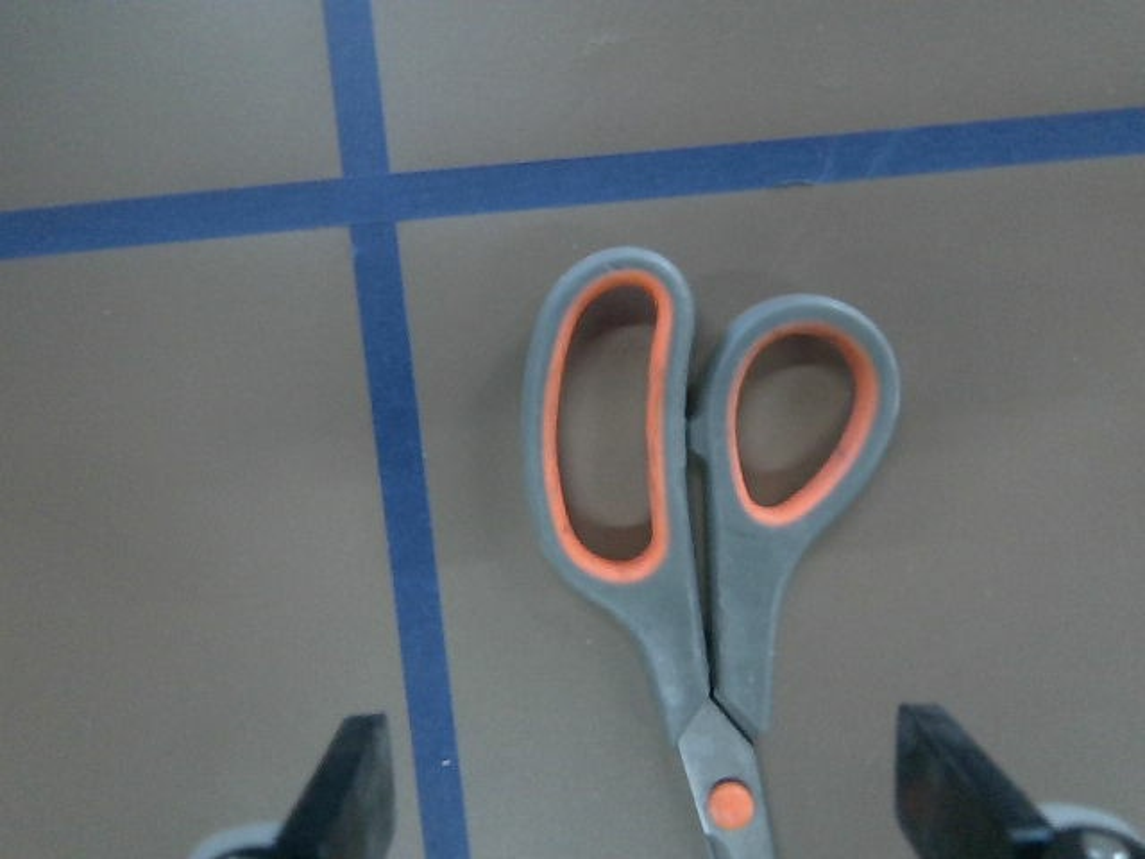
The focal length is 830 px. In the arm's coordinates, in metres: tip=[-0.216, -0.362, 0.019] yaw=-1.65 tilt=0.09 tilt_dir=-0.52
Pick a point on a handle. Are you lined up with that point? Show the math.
Handle: pixel (646, 589)
Going straight down, the gripper lands at: (625, 685)
Offset right in the picture ≈ 0.004 m
Offset up in the picture ≈ 0.023 m
Picture right, in the arm's axes = (cos(yaw), sin(yaw)) = (cos(-1.65), sin(-1.65)) = (-0.079, -0.997)
Picture up, in the arm's axes = (-sin(yaw), cos(yaw)) = (0.997, -0.079)
Move = offset right × picture right + offset up × picture up = 0.004 × (-0.079, -0.997) + 0.023 × (0.997, -0.079) = (0.023, -0.006) m
New position = tip + move = (-0.216, -0.362) + (0.023, -0.006) = (-0.193, -0.368) m
Length of the move = √(0.023² + (-0.006)²) = 0.024 m
Lined up (within 0.02 m)? 0.024 ≥ 0.02, so no
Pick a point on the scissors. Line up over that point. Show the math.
Scissors: pixel (712, 705)
Going straight down, the gripper lands at: (625, 685)
Offset right in the picture ≈ 0.018 m
Offset up in the picture ≈ -0.003 m
Picture right, in the arm's axes = (cos(yaw), sin(yaw)) = (cos(-1.65), sin(-1.65)) = (-0.079, -0.997)
Picture up, in the arm's axes = (-sin(yaw), cos(yaw)) = (0.997, -0.079)
Move = offset right × picture right + offset up × picture up = 0.018 × (-0.079, -0.997) + (-0.003) × (0.997, -0.079) = (-0.004, -0.018) m
New position = tip + move = (-0.216, -0.362) + (-0.004, -0.018) = (-0.220, -0.380) m
Length of the move = √((-0.004)² + (-0.018)²) = 0.018 m
Lined up before moving (within 0.02 m)? 0.018 < 0.02, so yes
